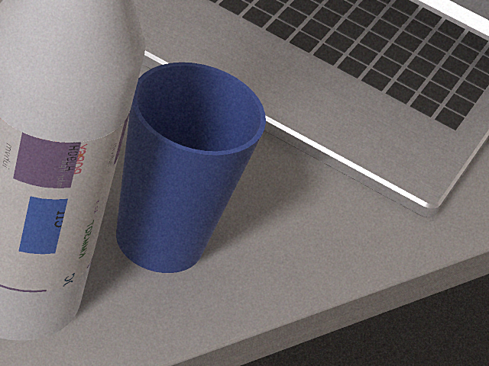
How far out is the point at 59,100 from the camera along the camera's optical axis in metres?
0.764

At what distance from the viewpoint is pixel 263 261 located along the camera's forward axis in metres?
0.972

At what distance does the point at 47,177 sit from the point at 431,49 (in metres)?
0.427

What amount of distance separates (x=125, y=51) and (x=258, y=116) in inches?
5.97

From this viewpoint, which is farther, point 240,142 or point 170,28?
point 170,28

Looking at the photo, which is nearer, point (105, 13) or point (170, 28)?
point (105, 13)

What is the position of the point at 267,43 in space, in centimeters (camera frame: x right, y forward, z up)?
(1.5, 110.7, 9.6)

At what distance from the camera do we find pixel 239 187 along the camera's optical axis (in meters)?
1.014

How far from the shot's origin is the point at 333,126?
3.478 ft

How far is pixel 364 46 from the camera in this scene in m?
1.132

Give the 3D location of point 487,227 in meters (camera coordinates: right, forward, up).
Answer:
(0.157, 1.043, -0.029)

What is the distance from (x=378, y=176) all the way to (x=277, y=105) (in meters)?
0.084

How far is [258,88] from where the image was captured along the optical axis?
1070mm

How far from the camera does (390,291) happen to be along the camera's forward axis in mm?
989

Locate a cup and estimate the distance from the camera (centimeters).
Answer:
(176, 176), 88.0 centimeters

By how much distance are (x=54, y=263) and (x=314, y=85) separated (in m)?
0.303

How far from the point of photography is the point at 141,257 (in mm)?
938

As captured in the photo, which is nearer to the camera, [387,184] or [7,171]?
[7,171]
